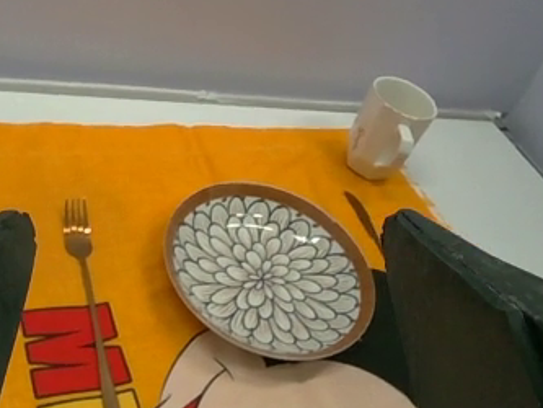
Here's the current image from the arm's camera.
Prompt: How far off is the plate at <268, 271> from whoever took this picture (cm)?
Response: 62.4 centimetres

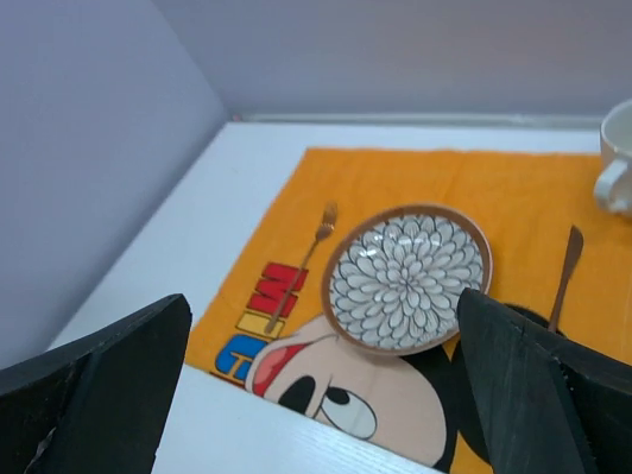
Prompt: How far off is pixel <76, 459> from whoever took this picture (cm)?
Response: 8.8 centimetres

